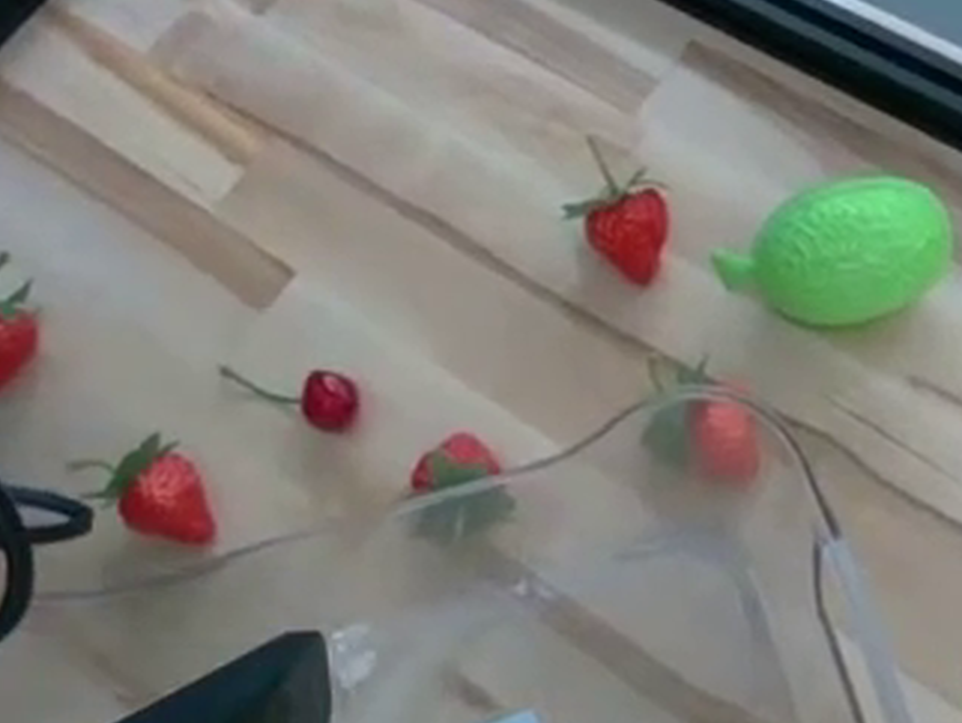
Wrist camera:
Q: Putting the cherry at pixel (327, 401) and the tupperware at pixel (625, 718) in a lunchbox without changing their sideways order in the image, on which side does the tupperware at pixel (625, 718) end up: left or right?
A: right
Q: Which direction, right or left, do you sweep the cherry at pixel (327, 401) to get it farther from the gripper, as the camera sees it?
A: left
